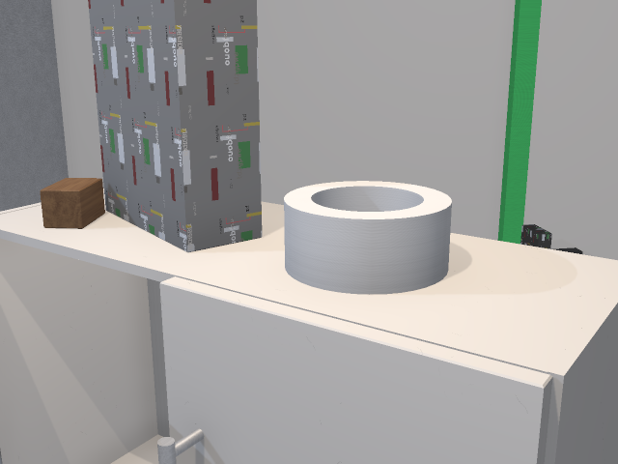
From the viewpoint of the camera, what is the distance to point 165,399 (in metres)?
0.823

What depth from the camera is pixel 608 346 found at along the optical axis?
0.419 m

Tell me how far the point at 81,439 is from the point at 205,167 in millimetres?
393

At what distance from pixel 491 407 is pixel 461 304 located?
88mm

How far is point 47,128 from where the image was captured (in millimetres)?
3970

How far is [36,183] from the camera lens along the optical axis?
3905mm

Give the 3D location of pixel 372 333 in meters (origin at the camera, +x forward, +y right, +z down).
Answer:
(0.381, 0.034, 0.054)

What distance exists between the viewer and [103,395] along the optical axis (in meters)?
0.766

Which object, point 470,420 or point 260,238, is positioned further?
point 260,238

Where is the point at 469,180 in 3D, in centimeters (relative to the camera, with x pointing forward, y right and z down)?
(357.0, 81.3, -26.1)

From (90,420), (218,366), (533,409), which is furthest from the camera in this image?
(90,420)

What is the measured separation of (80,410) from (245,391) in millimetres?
376

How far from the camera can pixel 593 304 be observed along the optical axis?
419mm

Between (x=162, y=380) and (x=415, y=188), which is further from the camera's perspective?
(x=162, y=380)

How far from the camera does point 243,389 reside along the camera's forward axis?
43.8 cm

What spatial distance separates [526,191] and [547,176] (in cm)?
12.5

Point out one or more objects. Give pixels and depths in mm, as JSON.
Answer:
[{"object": "block", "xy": [72, 203], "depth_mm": 578}]

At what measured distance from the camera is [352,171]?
3.720 meters
